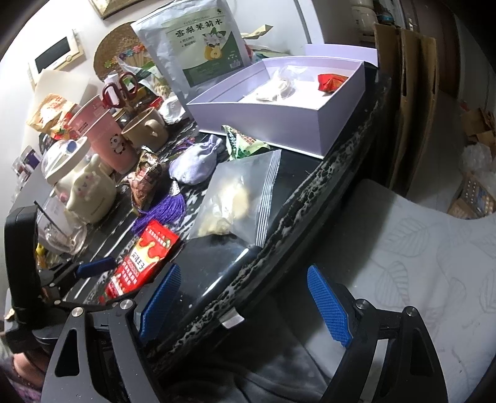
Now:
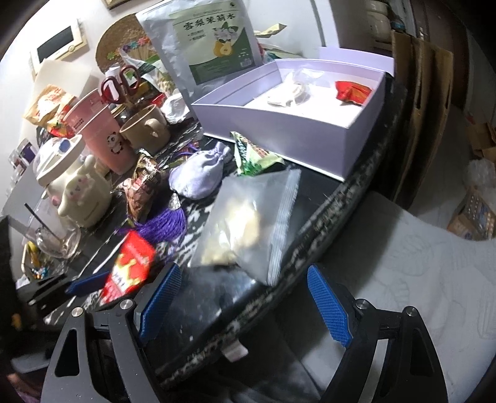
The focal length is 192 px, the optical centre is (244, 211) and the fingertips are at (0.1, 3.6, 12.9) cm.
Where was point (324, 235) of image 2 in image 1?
[308, 205]
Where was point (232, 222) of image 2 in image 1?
[224, 196]
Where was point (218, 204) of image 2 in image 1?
[211, 184]
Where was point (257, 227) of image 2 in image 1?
[246, 200]
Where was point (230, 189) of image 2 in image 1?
[221, 171]
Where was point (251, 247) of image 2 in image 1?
[241, 218]
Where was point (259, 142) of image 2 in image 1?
[247, 132]
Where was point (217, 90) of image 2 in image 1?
[209, 90]
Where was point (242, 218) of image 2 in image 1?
[232, 192]
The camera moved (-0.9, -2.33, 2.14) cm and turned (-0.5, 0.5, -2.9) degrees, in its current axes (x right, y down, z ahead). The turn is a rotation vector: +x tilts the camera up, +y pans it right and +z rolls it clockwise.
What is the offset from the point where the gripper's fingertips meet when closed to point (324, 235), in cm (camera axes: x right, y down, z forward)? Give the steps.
Match in image 1: (308, 205)
Lens distortion: small
With the camera's turn undone = (308, 205) rotated by (0.5, -0.5, 2.9) degrees = (306, 207)
Disparity in y = 207 - 235 = -28 px
Pixels from centre = 207 - 211 = -4 px
Depth = (focal length × move down - pixels from centre × move ahead) / disparity = (192 × (-2.33) - (-4) × 2.14) / (-28) = (-447.36 - (-8.56)) / (-28) = -438.8 / (-28) = 15.7 cm
Right of the camera ≈ 7.0 cm
Down from the camera ≈ 2.0 cm
Offset = (right, down, depth) - fingertips = (7.0, 2.0, 15.7) - (0.1, 3.6, 12.9) = (6.9, -1.6, 2.8) cm
Would closing now pinch that exact spot? no
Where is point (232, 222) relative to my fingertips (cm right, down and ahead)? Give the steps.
Match in image 1: (224, 196)
Lens distortion: small
With the camera's turn undone = (224, 196) rotated by (0.5, -0.5, 2.9) degrees = (223, 193)
Disparity in y = 193 - 222 = -29 px
Pixels from centre = 193 - 211 = -18 px
Depth = (focal length × move down - pixels from centre × move ahead) / disparity = (192 × (-2.33) - (-18) × 2.14) / (-29) = (-447.36 - (-38.52)) / (-29) = -408.84 / (-29) = 14.1 cm
Right of the camera = (x - centre x) × depth / focal length = (232 - 244) × 14.1 / 192 = -0.9 cm
Down from the camera = (y - centre y) × depth / focal length = (222 - 211) × 14.1 / 192 = 0.8 cm
Offset = (right, down, depth) - fingertips = (-0.9, 0.8, 14.1) - (0.1, 3.6, 12.9) = (-1.0, -2.8, 1.2) cm
Would closing now pinch that exact spot? no
